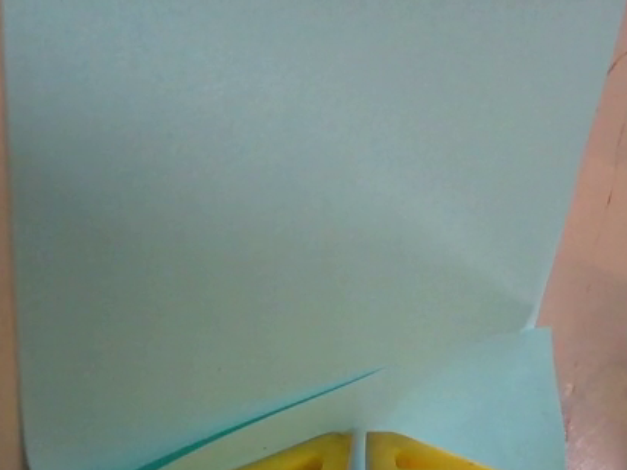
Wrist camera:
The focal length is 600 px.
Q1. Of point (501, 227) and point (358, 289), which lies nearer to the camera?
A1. point (358, 289)

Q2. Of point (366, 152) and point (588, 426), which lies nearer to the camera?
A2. point (366, 152)

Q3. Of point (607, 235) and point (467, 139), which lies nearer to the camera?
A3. point (467, 139)

